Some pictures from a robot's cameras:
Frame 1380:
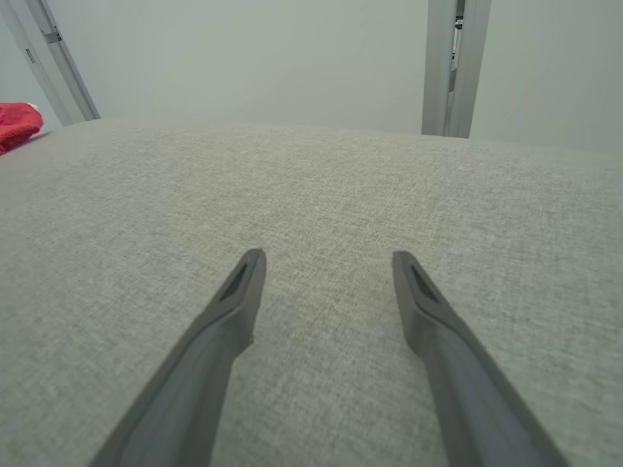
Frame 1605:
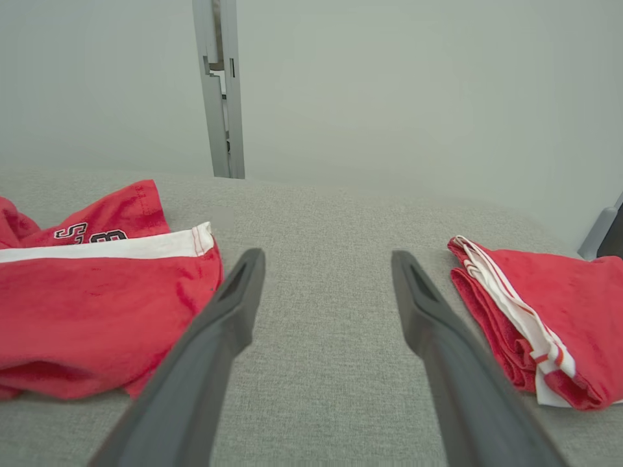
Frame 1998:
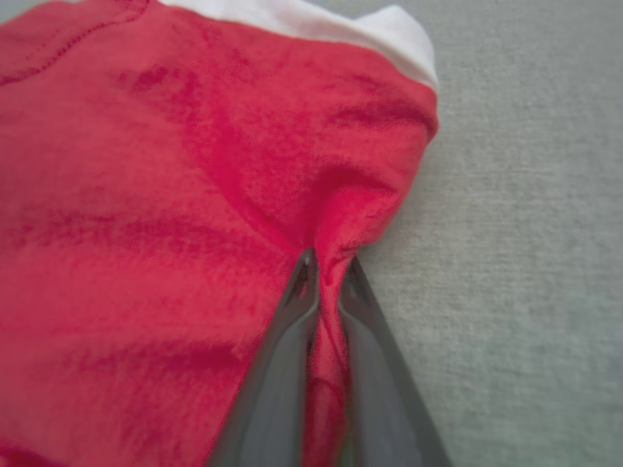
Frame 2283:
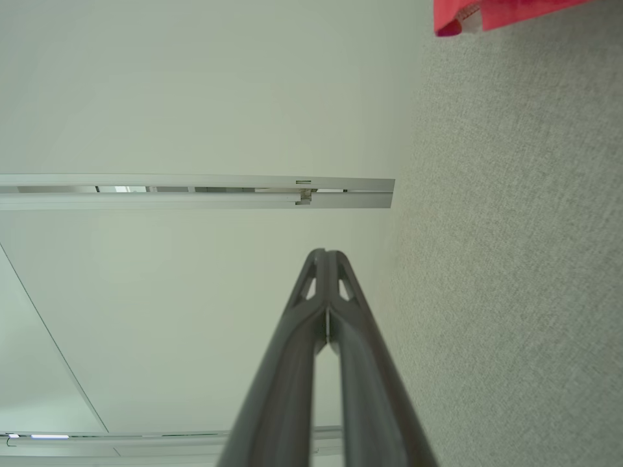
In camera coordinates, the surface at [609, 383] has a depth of 12.5 cm.
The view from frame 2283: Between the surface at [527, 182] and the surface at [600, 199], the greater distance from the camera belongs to the surface at [527, 182].
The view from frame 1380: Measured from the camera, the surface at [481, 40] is 41.8 cm away.
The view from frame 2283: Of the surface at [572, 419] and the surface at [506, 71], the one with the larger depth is the surface at [506, 71].
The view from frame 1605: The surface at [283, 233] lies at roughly 33.4 cm from the camera.
